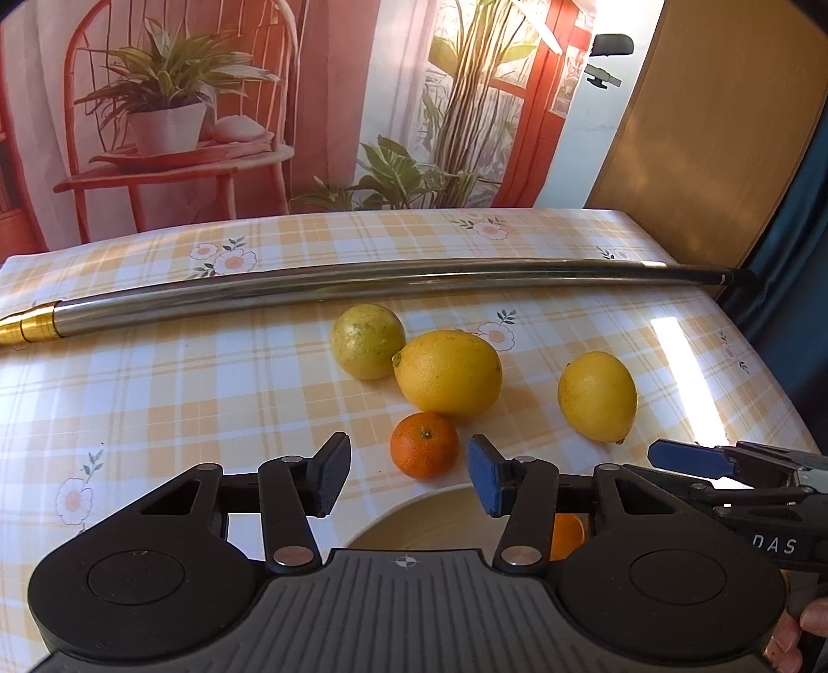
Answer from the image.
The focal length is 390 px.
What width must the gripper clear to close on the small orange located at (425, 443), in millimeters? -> 38 mm
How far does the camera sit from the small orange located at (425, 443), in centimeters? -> 19.7 cm
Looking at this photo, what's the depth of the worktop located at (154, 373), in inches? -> 8.7 in
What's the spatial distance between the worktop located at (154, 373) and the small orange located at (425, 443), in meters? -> 0.185 m
